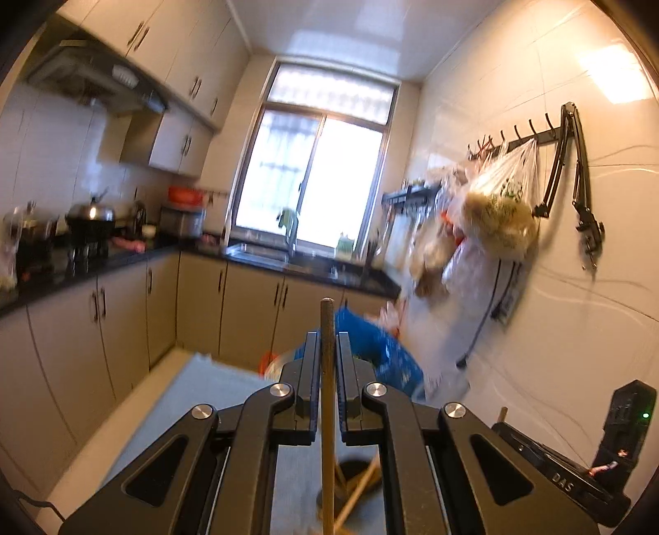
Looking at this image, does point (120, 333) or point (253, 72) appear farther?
point (253, 72)

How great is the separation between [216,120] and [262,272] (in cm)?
129.0

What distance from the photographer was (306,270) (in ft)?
5.149

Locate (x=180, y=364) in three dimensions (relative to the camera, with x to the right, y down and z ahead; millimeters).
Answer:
(-1002, 602, 1430)

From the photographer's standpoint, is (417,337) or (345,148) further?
(345,148)

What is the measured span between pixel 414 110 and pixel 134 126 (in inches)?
85.27

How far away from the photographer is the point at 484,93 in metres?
0.753

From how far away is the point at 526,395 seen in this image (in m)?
0.428

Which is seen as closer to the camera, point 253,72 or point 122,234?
point 122,234

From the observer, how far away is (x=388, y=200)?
173.5cm

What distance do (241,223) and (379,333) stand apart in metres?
1.624

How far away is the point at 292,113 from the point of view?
188.5 centimetres

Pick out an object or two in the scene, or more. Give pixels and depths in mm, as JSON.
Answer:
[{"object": "dark utensil cup", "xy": [354, 482], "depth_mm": 276}, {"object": "wooden chopstick", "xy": [328, 411], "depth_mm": 104}]

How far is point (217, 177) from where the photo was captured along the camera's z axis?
1831 millimetres

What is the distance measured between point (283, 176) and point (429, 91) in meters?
1.426

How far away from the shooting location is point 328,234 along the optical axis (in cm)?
207.7

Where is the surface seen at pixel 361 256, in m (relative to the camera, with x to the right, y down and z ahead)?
(0.267, -0.149, 2.041)

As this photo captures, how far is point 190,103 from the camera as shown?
115.8cm
